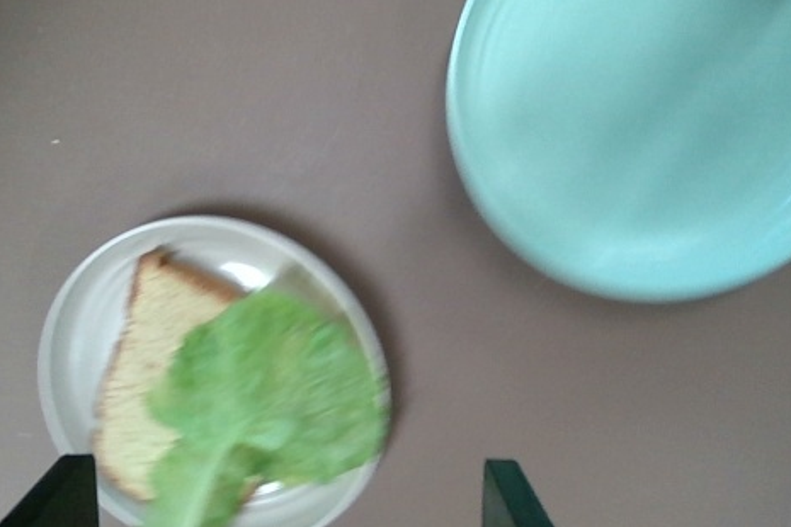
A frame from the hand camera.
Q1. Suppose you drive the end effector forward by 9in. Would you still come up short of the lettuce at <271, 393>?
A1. nope

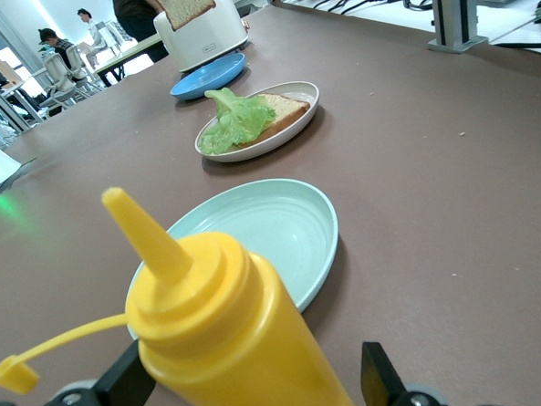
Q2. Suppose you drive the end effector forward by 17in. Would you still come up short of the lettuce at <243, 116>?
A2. nope

